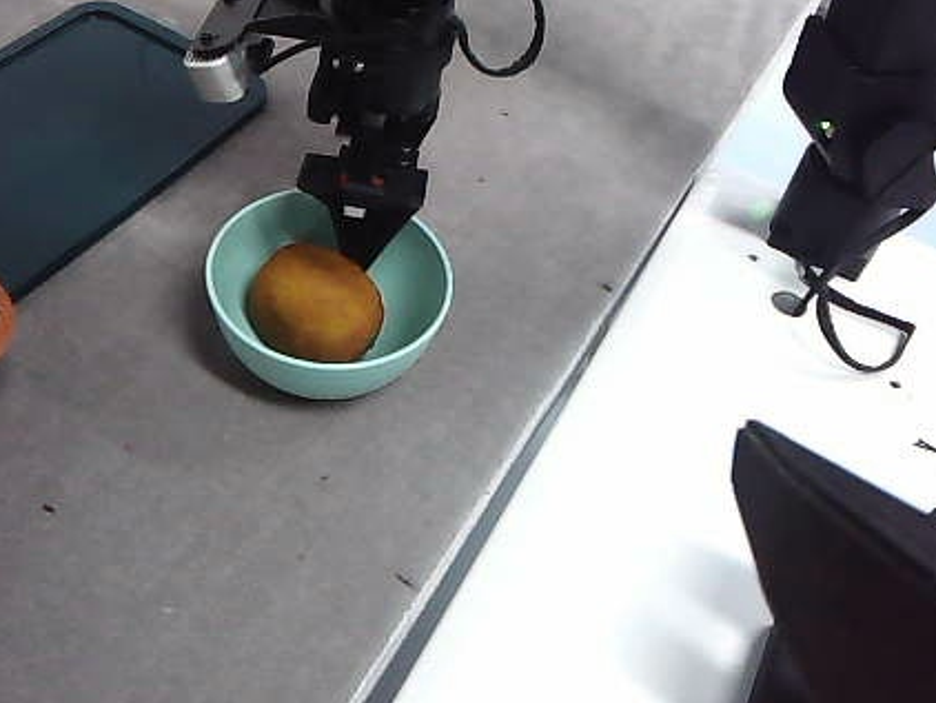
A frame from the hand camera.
- width of the orange-brown fruit (cm)?
- 6.7 cm
- Compare the plate with the orange-brown fruit: which one is closer to the camera?
- The orange-brown fruit
- Depth reading at the teal bowl (cm)?
- 47.2 cm
